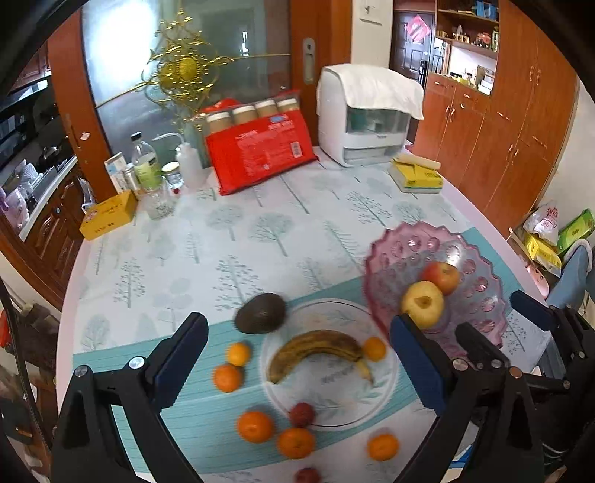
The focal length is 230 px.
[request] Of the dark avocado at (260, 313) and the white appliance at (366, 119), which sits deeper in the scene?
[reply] white appliance
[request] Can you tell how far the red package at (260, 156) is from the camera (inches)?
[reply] 20.4
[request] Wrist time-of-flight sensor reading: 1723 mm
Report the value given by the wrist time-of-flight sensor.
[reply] The wrist time-of-flight sensor reads 1723 mm.
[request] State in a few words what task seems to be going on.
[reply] Sorting fruit on a table
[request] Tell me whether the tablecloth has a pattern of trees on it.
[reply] Yes, the tablecloth is printed with trees.
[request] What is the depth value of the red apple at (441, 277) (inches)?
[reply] 12.3
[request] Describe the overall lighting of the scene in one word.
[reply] Bright
